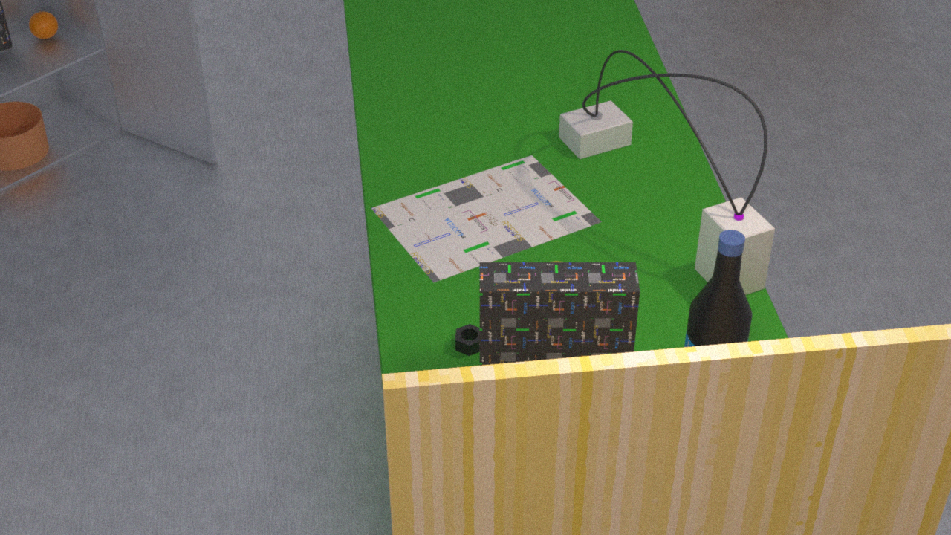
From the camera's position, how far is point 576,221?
6.760ft

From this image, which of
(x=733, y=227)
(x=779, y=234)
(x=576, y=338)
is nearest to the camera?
(x=576, y=338)

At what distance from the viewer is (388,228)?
2.05 meters

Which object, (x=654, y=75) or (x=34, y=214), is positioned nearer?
(x=654, y=75)

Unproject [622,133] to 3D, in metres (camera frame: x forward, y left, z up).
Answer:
(2.197, -0.245, 0.223)

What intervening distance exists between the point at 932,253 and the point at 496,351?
5.849ft

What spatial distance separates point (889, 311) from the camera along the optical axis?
286.3cm

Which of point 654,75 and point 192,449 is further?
point 192,449

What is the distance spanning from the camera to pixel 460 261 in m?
1.98

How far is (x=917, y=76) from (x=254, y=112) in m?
1.80

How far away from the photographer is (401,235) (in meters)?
2.03

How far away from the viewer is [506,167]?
85.53 inches

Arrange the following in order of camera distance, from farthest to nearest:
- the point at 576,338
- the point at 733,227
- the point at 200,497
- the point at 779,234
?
1. the point at 779,234
2. the point at 200,497
3. the point at 733,227
4. the point at 576,338

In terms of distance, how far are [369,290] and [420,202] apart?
0.85 meters

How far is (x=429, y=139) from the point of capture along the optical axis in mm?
2238

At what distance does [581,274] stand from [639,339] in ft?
1.17

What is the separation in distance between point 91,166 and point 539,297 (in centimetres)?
207.9

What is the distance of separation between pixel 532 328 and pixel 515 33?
110.8cm

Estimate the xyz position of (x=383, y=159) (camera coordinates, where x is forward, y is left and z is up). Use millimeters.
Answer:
(2192, 152, 179)

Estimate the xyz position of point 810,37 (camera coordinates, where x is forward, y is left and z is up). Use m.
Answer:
(3.781, -0.960, 0.658)

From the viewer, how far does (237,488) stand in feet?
8.13

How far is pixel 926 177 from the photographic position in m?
3.25

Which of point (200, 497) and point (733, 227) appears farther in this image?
point (200, 497)
